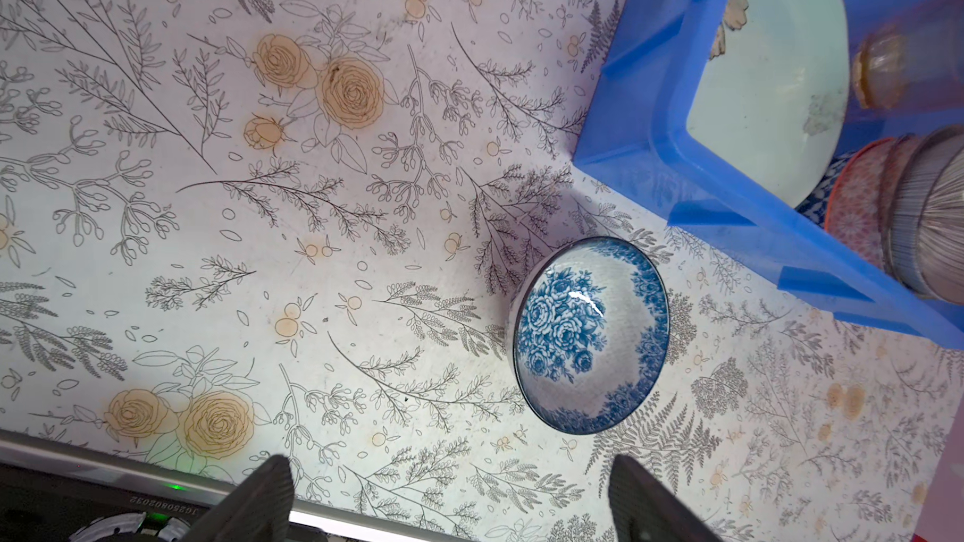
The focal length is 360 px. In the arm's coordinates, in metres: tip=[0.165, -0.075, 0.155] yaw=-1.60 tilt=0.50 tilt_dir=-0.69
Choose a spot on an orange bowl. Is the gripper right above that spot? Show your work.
Orange bowl: pixel (857, 201)
Spot straight below the gripper: (376, 335)
Gap right in the picture: about 0.339 m
Gap up in the picture: about 0.086 m
Picture right, in the arm's axes = (cos(yaw), sin(yaw)) = (cos(-1.60), sin(-1.60)) = (-0.029, -1.000)
Picture up, in the arm's axes = (-sin(yaw), cos(yaw)) = (1.000, -0.029)
Move = gap right * picture right + gap up * picture up = 0.339 * (-0.029, -1.000) + 0.086 * (1.000, -0.029) = (0.076, -0.341) m
New position = tip + move = (0.165, -0.075) + (0.076, -0.341) = (0.241, -0.416) m
Length of the move = sqrt(0.076^2 + (-0.341)^2) = 0.349 m
Lined up (within 0.02 m)? 0.349 >= 0.02, so no
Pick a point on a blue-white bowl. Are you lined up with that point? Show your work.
Blue-white bowl: pixel (590, 334)
Spot straight below the gripper: (376, 335)
Gap right in the picture: about 0.157 m
Gap up in the picture: about -0.007 m
Picture right, in the arm's axes = (cos(yaw), sin(yaw)) = (cos(-1.60), sin(-1.60)) = (-0.029, -1.000)
Picture up, in the arm's axes = (-sin(yaw), cos(yaw)) = (1.000, -0.029)
Move = gap right * picture right + gap up * picture up = 0.157 * (-0.029, -1.000) + (-0.007) * (1.000, -0.029) = (-0.012, -0.157) m
New position = tip + move = (0.165, -0.075) + (-0.012, -0.157) = (0.153, -0.232) m
Length of the move = sqrt((-0.012)^2 + (-0.157)^2) = 0.157 m
Lined up (within 0.02 m)? 0.157 >= 0.02, so no
